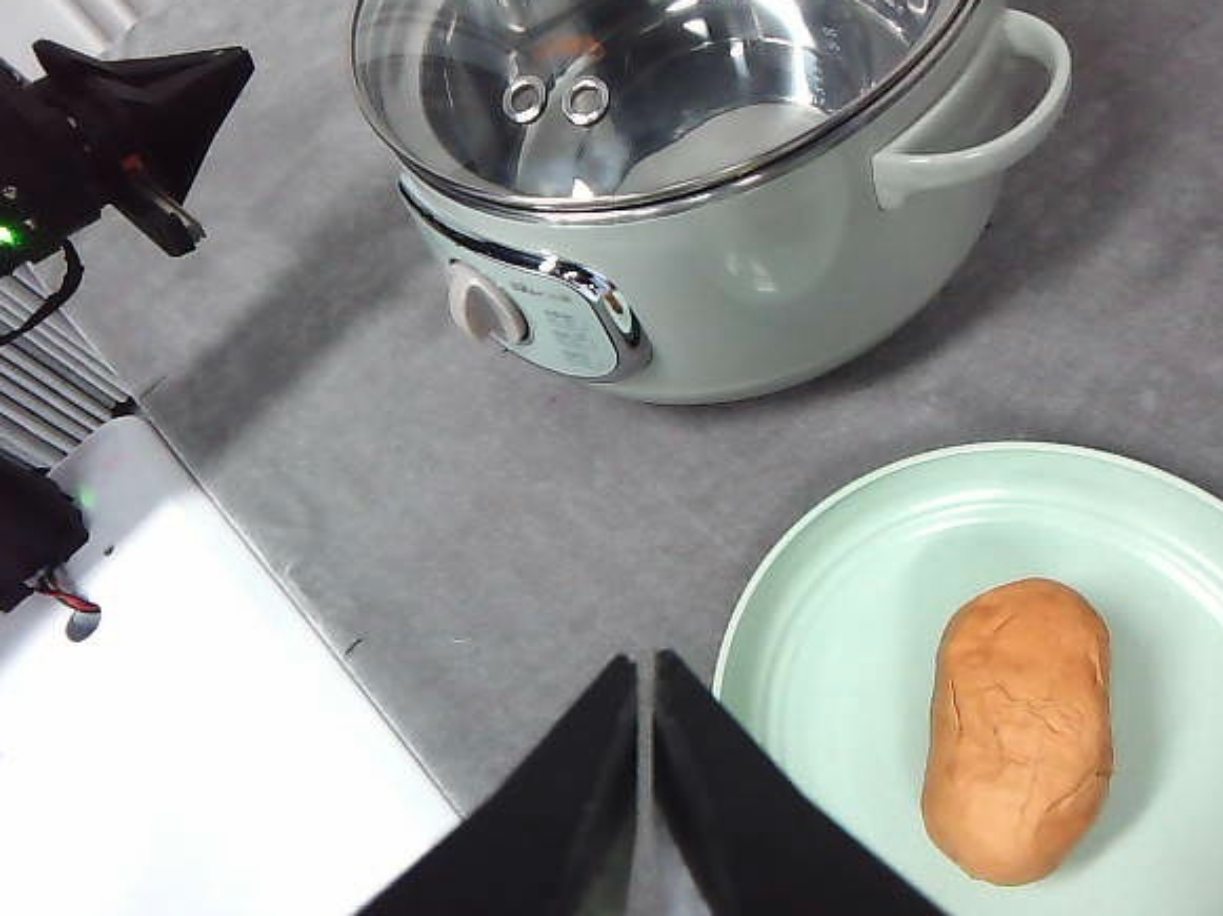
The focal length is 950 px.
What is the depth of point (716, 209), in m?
0.304
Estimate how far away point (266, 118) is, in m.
0.620
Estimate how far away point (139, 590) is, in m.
0.464
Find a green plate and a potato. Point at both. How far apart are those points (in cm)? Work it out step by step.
Green plate: at (1186, 860), depth ≈ 29.0 cm
Potato: at (1024, 750), depth ≈ 27.2 cm
Gap in the image plane ≈ 6.8 cm
Depth gap = 29.0 - 27.2 = 1.8 cm
Straight-line distance = √(gap in the image plane² + depth gap²) = √(6.8² + 1.8²) = 7.0 cm
